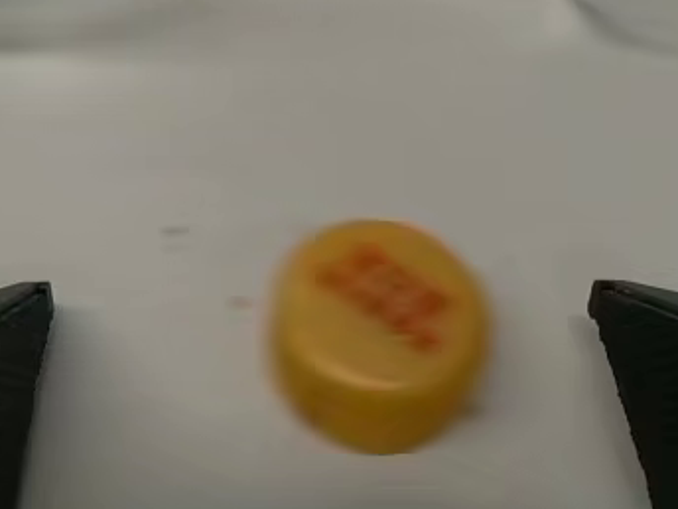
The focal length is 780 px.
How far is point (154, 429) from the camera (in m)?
0.097
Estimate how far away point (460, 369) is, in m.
0.089
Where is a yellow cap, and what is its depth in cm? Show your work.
Location: (381, 330)
Edges: (379, 221), (379, 452)
Apparent size = 452 - 221 = 231 px
True size ≈ 2.8 cm
Distance = focal length · true size / apparent size = 780 · 2.8 / 231 = 9.5 cm
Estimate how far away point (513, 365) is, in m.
0.103
